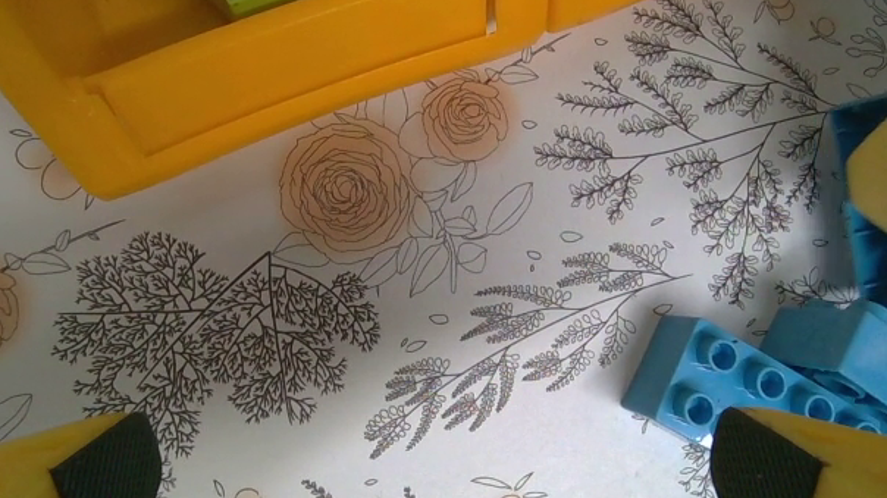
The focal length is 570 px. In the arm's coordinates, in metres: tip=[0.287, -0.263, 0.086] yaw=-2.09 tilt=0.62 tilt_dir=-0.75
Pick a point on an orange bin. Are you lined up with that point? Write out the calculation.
Orange bin: pixel (179, 106)
Where the gripper would land if lowered vertically: (391, 386)
Error right in the picture ≈ -0.052 m
Error up in the picture ≈ 0.066 m
Picture right, in the arm's axes = (cos(yaw), sin(yaw)) = (cos(-2.09), sin(-2.09)) = (-0.496, -0.868)
Picture up, in the arm's axes = (-sin(yaw), cos(yaw)) = (0.868, -0.496)
Move = error right × picture right + error up × picture up = -0.052 × (-0.496, -0.868) + 0.066 × (0.868, -0.496) = (0.083, 0.012) m
Goal = tip + move = (0.287, -0.263) + (0.083, 0.012) = (0.370, -0.251) m
Distance to move = √(0.083² + 0.012²) = 0.084 m
Lined up (within 0.02 m)? 0.084 ≥ 0.02, so no
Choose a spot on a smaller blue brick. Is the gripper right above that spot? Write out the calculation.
Smaller blue brick: pixel (696, 373)
Where the gripper would land if lowered vertically: (391, 386)
Error right in the picture ≈ 0.081 m
Error up in the picture ≈ 0.003 m
Picture right, in the arm's axes = (cos(yaw), sin(yaw)) = (cos(-2.09), sin(-2.09)) = (-0.496, -0.868)
Picture up, in the arm's axes = (-sin(yaw), cos(yaw)) = (0.868, -0.496)
Move = error right × picture right + error up × picture up = 0.081 × (-0.496, -0.868) + 0.003 × (0.868, -0.496) = (-0.038, -0.072) m
Goal = tip + move = (0.287, -0.263) + (-0.038, -0.072) = (0.249, -0.335) m
Distance to move = √((-0.038)² + (-0.072)²) = 0.081 m
Lined up (within 0.02 m)? 0.081 ≥ 0.02, so no
